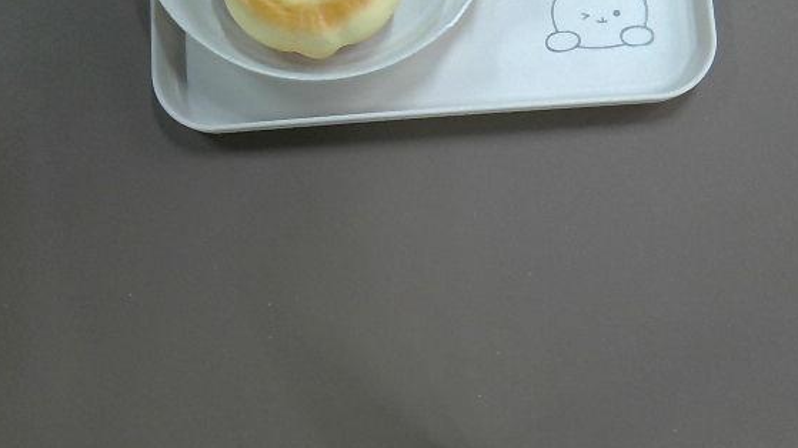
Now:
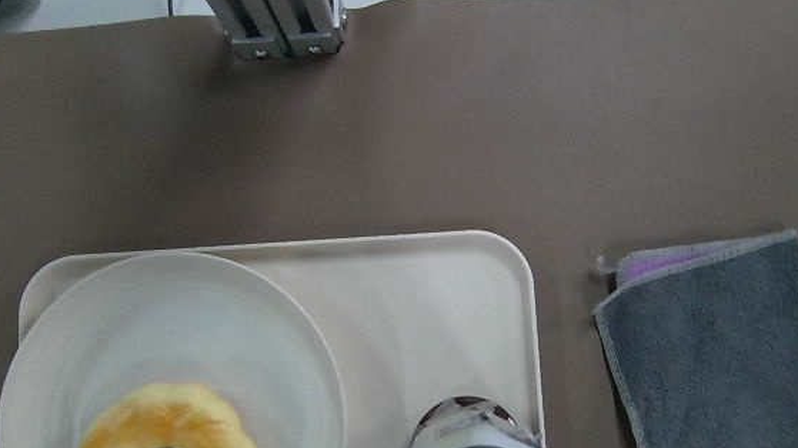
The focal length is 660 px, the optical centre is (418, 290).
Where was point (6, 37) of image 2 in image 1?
out of view
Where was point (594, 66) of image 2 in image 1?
out of view
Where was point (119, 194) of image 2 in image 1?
out of view
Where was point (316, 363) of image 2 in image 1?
out of view
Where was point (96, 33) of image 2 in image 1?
out of view
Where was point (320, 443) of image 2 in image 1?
out of view
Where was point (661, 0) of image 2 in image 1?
out of view
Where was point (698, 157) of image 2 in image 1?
out of view
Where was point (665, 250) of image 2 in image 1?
out of view
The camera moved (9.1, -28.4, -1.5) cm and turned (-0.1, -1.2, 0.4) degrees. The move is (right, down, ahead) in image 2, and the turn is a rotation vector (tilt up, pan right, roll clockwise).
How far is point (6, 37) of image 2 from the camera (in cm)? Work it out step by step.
Match in image 1: out of view, so can't triangulate
Depth ≈ 42.7 cm
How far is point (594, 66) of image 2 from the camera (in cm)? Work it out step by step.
Match in image 1: out of view, so can't triangulate
Depth ≈ 40.6 cm
